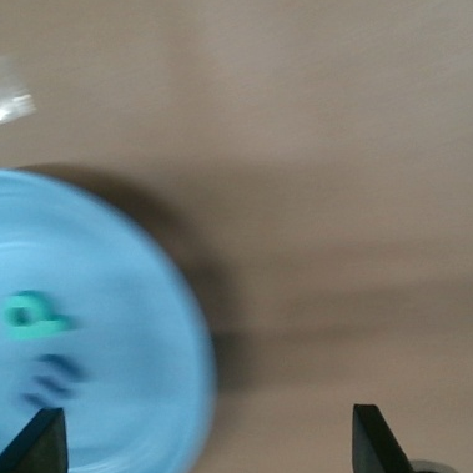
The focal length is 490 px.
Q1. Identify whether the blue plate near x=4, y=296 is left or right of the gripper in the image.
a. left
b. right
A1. a

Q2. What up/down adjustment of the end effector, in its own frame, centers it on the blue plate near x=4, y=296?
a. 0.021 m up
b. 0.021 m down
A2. a

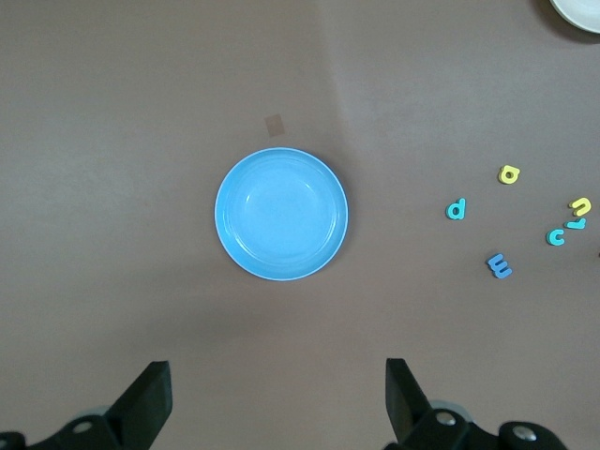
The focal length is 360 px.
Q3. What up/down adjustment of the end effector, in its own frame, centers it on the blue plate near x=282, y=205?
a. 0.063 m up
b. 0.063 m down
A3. a

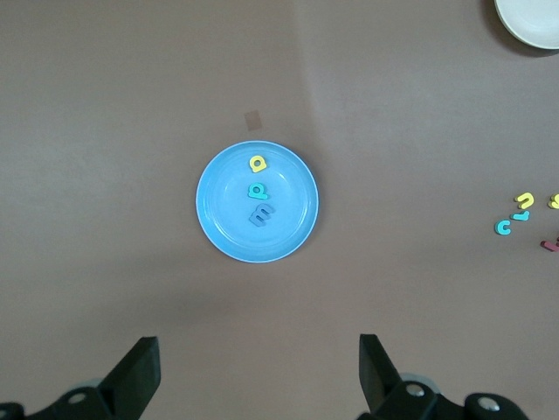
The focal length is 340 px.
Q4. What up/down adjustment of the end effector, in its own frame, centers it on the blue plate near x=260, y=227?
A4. 0.005 m up

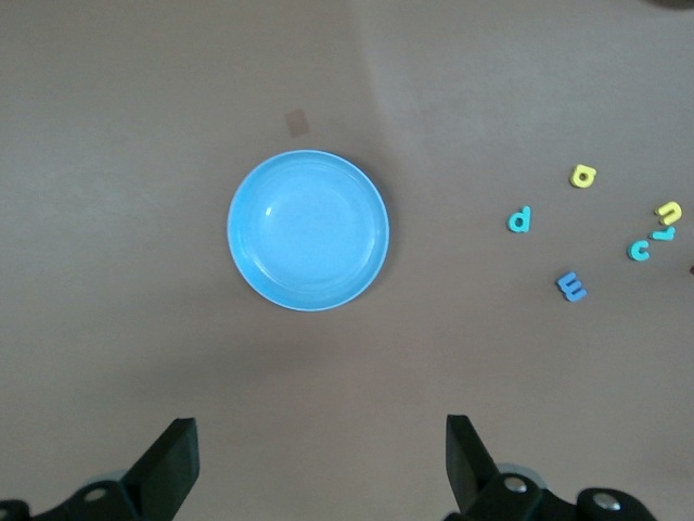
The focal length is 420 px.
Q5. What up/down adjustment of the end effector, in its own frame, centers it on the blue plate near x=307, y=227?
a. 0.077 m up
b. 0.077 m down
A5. a

